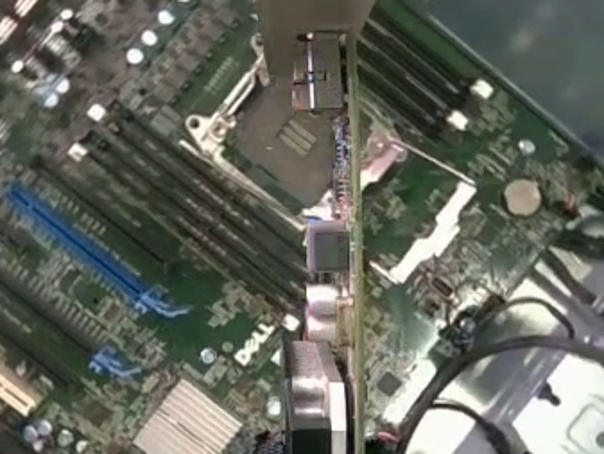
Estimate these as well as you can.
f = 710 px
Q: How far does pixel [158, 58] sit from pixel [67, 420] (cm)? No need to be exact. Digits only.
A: 20
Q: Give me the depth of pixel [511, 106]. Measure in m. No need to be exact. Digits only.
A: 0.38
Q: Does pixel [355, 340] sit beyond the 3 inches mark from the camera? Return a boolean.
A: true
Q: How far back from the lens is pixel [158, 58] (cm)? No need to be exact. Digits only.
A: 38
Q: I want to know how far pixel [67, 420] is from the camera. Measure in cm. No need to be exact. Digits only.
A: 37
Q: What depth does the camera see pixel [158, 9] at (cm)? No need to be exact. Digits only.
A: 38
